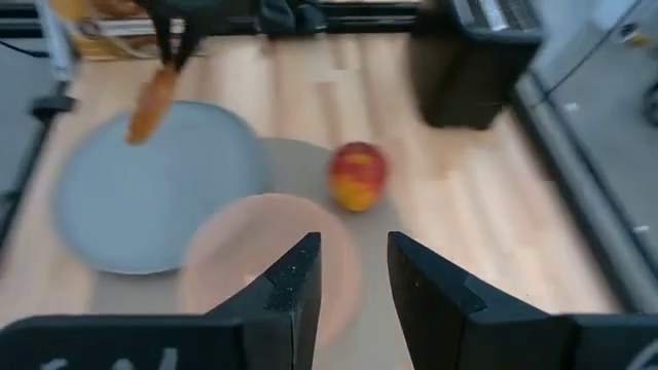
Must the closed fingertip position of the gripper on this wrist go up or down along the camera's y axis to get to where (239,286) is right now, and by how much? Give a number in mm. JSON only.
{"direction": "down", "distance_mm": 96}

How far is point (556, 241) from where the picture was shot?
17.58 inches

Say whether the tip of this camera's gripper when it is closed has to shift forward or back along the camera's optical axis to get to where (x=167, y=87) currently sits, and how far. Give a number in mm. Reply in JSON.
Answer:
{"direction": "forward", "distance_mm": 193}

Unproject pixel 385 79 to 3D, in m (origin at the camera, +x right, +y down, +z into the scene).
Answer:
(0.104, -0.189, 0.582)

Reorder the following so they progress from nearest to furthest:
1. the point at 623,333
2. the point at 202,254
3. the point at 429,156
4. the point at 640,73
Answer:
the point at 623,333 < the point at 202,254 < the point at 429,156 < the point at 640,73

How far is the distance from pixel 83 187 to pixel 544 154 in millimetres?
655

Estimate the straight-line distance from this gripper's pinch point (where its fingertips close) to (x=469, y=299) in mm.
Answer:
49

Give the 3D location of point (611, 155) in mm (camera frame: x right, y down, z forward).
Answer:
(1472, -163, 1695)

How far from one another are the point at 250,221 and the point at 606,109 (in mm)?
2291

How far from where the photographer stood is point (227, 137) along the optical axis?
1.597 ft

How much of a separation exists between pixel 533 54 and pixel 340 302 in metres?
0.394

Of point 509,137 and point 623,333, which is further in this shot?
point 509,137

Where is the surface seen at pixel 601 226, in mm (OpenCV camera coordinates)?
(369, 52, 439)

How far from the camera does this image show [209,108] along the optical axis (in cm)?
49.9

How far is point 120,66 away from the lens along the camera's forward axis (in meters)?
0.558

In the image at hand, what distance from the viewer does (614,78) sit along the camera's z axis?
200.9cm

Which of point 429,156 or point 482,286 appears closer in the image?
point 482,286

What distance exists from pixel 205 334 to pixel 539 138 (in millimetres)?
605

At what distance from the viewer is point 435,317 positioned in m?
0.071

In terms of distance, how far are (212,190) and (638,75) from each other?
8.924 feet

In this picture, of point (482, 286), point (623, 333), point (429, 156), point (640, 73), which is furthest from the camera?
point (640, 73)

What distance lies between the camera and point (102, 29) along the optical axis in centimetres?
51.5

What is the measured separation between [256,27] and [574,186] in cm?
57.8

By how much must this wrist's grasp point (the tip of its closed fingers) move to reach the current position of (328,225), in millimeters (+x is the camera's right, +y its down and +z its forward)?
(-8, 24, 260)

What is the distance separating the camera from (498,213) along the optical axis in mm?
462

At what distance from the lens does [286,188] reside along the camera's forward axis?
0.457 meters

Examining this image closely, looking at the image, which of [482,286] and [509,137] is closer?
[482,286]
